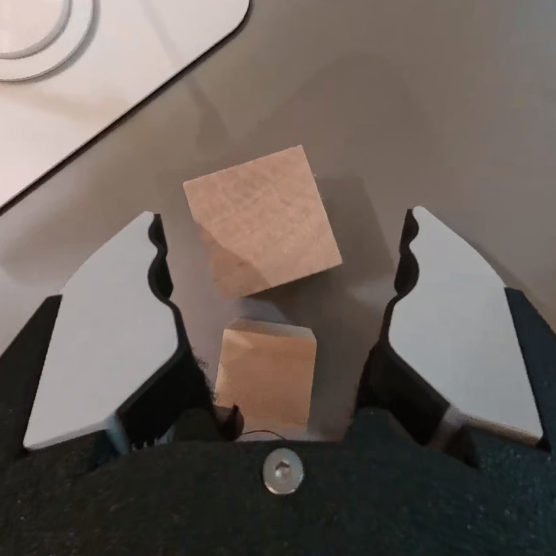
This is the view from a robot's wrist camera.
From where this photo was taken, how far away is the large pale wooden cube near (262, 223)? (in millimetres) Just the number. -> 133
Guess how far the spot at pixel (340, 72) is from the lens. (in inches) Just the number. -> 7.1
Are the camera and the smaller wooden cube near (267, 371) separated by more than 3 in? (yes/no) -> yes
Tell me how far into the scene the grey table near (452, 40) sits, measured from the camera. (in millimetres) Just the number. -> 179
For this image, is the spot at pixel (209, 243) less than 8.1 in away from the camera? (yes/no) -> yes
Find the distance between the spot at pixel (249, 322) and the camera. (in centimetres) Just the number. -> 17.4
